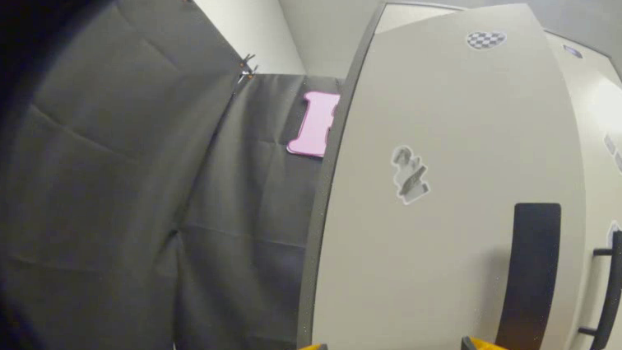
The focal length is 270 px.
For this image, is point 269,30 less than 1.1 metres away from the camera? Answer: no
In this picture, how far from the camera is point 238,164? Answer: roughly 1.177 metres
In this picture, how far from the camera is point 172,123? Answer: roughly 1.007 metres
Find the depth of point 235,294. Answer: roughly 0.943 metres
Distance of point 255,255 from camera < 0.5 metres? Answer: no
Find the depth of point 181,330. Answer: roughly 0.849 metres
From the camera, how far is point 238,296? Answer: roughly 0.940 metres
